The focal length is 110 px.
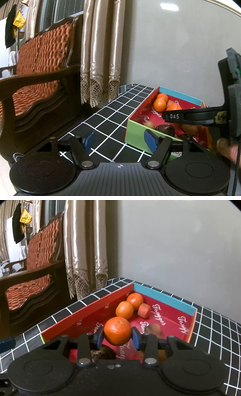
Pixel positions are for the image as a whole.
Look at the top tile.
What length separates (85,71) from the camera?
20.21 inches

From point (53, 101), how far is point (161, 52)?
24.55 inches

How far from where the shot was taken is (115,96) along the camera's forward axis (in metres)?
0.604

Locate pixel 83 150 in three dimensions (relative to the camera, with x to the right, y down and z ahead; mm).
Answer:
(-27, 34, 75)

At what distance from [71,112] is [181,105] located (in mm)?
599

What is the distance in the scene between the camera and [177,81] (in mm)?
483

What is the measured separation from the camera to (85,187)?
0.041m

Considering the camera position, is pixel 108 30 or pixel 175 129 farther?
pixel 108 30

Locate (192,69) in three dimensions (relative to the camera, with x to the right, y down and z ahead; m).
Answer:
(0.336, -0.160, 0.427)

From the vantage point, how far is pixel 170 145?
0.273 ft

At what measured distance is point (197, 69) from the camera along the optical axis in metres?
0.414

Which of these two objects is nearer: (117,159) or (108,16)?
(117,159)

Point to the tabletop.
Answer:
(108, 119)

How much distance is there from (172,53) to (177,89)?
173mm

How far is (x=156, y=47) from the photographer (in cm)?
47.7

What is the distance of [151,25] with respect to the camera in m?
0.439

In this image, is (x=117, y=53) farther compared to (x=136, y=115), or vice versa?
(x=117, y=53)

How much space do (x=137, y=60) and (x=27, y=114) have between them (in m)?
0.633
